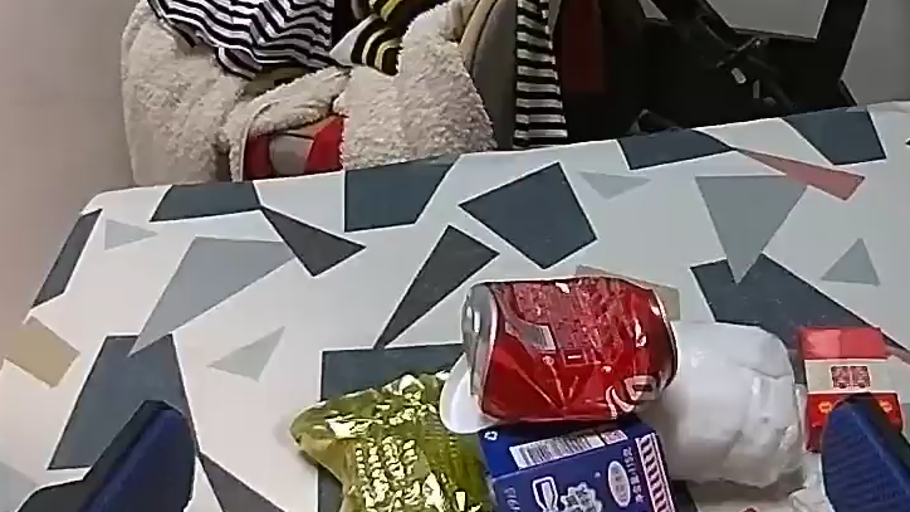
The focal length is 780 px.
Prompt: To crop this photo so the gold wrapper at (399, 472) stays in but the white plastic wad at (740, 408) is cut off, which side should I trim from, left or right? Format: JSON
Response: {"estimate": "right"}

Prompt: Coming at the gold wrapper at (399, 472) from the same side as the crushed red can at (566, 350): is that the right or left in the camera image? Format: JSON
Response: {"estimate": "right"}

